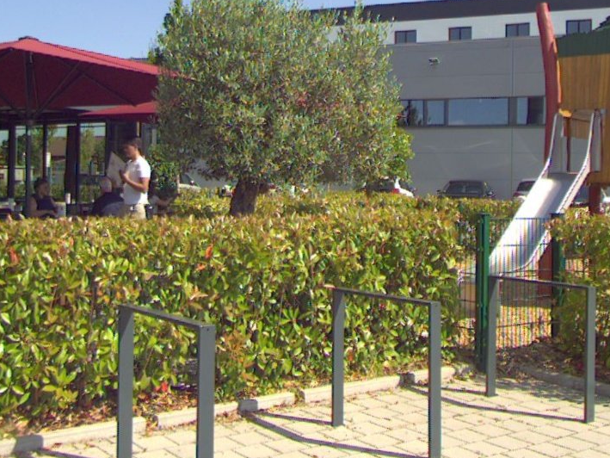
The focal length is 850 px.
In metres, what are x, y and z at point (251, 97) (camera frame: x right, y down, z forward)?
(-0.41, -0.94, 6.25)

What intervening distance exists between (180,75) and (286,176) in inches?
43.0

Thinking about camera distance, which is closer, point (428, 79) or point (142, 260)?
point (142, 260)

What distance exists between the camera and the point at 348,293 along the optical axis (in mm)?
6054

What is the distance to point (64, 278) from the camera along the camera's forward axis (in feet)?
15.0

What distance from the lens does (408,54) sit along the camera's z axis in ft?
116

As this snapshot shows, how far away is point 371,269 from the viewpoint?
6151mm

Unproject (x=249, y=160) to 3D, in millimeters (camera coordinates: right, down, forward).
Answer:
(-432, -493, 6352)

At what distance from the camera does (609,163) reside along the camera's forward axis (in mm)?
11008

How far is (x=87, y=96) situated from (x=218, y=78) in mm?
8088

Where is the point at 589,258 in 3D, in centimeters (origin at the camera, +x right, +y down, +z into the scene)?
(207, 20, 650)

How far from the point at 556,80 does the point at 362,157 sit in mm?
5431

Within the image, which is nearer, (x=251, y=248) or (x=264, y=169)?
(x=251, y=248)

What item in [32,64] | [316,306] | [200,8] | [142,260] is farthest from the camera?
[32,64]

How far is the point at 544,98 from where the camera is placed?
11.5 meters

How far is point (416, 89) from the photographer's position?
115ft

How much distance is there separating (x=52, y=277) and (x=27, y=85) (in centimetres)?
996

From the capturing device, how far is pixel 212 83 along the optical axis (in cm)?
631

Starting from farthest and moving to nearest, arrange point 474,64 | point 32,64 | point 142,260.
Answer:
point 474,64, point 32,64, point 142,260

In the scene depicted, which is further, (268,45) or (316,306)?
(268,45)

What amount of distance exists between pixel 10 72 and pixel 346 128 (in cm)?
766

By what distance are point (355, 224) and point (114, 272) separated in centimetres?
193

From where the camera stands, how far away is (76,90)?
1335cm
